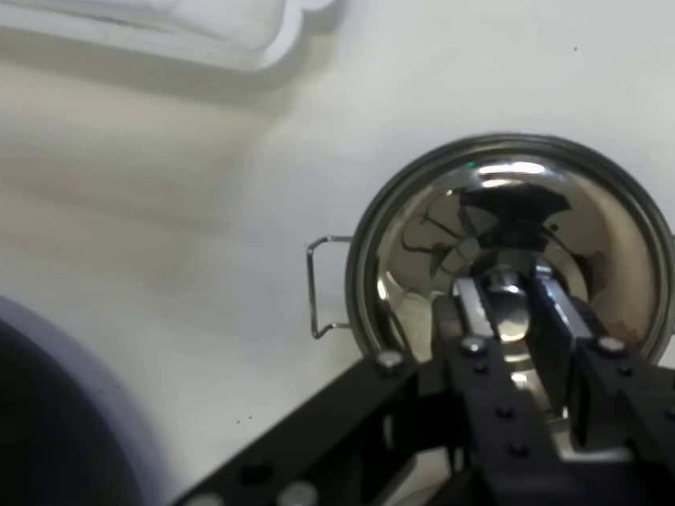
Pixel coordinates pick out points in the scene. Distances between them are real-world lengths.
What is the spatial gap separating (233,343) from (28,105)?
0.391 ft

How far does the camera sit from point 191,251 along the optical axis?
23.7 centimetres

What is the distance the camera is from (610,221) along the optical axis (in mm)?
174

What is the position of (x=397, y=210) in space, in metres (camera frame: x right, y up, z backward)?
(0.019, 0.014, -0.187)

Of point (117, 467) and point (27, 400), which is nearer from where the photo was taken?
point (27, 400)

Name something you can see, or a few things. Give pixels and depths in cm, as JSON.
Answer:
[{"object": "silvery lid", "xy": [596, 214], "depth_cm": 17.4}]

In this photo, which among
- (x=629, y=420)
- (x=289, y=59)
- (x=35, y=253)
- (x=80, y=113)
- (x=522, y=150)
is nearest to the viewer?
(x=629, y=420)

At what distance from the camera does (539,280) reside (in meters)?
0.160

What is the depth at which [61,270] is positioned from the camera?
25.2cm

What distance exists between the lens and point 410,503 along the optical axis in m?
0.234

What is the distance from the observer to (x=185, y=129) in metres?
0.223

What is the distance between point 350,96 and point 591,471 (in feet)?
0.498

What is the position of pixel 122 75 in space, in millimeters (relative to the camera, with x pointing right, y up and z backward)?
(-78, 65, -223)

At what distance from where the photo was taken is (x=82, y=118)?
0.759ft

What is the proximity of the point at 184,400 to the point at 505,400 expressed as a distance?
0.615ft

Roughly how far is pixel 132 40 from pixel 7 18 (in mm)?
47

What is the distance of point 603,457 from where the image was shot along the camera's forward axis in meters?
0.098

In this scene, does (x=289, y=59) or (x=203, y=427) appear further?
(x=203, y=427)
